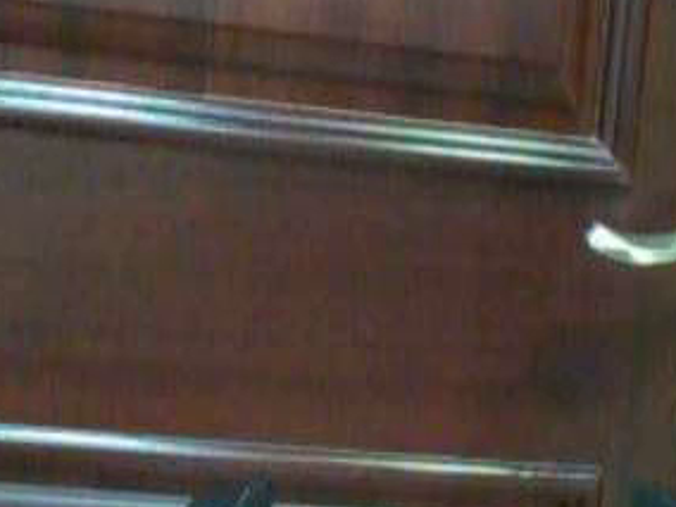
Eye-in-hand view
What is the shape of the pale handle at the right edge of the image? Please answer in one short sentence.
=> The visible part of the handle is slender and gently curved.
What distance separates the surface at (167, 446) from the surface at (360, 322)?
=> 12cm
What's the z-distance of the surface at (460, 191) from the camera?
=> 41cm
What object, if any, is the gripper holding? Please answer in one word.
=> Nothing
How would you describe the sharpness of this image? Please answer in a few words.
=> Blurry, with little fine detail
